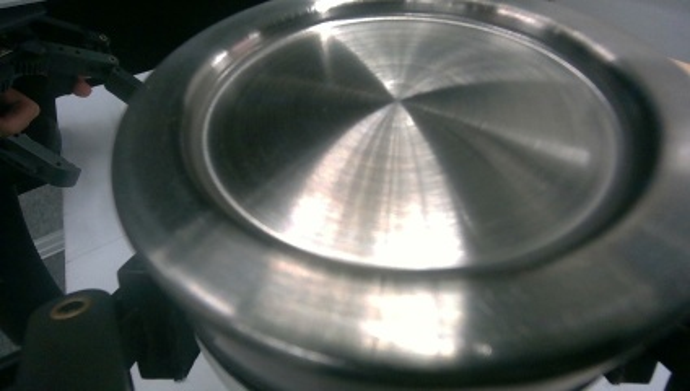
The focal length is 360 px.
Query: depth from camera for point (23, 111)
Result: about 26.7 cm
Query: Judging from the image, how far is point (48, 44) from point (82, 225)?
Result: about 13.8 cm
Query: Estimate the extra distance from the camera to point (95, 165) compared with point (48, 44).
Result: about 4.3 cm
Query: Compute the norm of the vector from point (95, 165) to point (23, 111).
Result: about 6.0 cm
